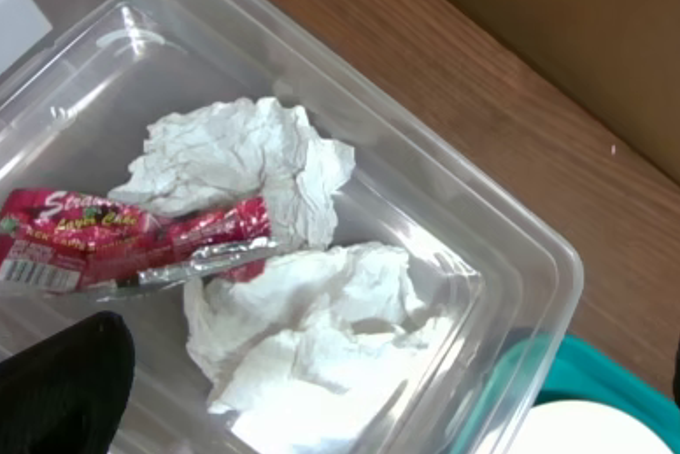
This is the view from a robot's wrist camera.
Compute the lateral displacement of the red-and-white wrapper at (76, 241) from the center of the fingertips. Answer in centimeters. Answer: 16.9 centimeters to the left
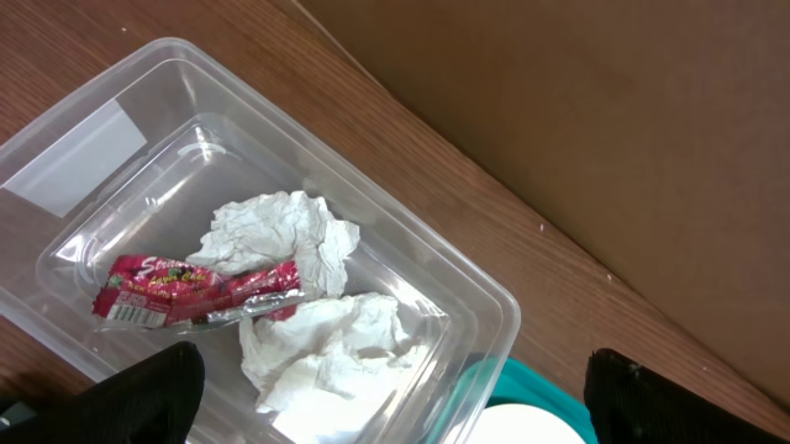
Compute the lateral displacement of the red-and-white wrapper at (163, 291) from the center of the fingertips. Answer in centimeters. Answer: 16.9 centimeters to the left
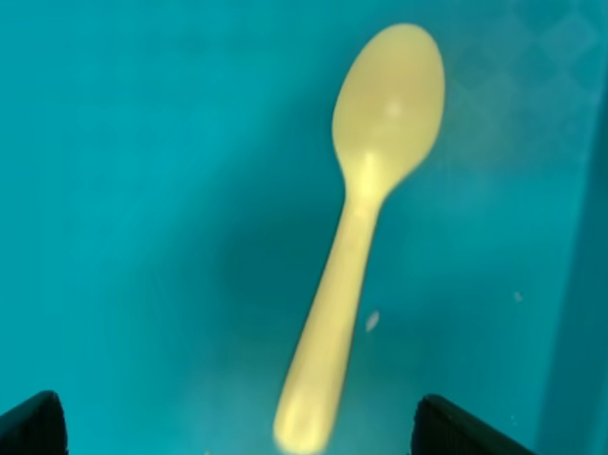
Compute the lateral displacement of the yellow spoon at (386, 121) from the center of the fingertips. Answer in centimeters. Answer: 4.8 centimeters to the right
